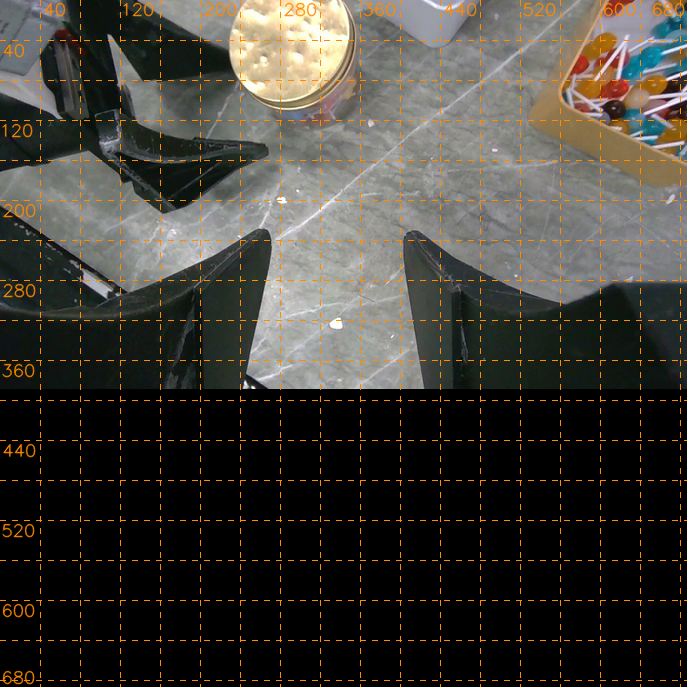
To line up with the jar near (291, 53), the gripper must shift left.
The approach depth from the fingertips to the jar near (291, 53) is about 127 mm.
